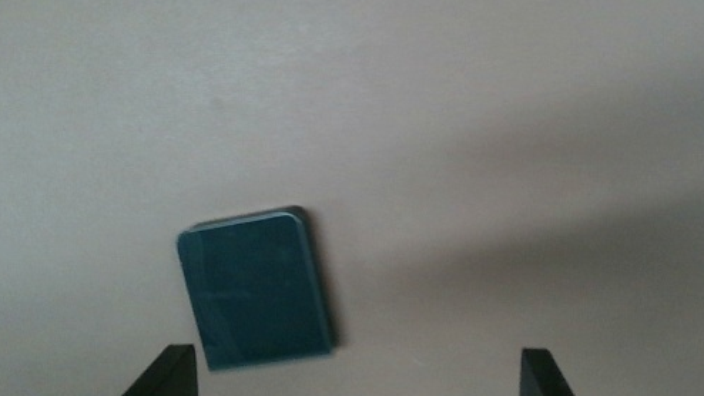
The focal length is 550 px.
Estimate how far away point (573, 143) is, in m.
0.286
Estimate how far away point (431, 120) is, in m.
0.292
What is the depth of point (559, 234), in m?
0.293
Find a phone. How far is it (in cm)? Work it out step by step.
Pixel: (257, 289)
Edges: (239, 216), (275, 362)
Apparent size = √((275 − 239)² + (362 − 216)²) = 150 px
Real size ≈ 8.3 cm
Distance from the camera = focal length × real size / apparent size = 550 × 8.3 / 150 = 30.4 cm
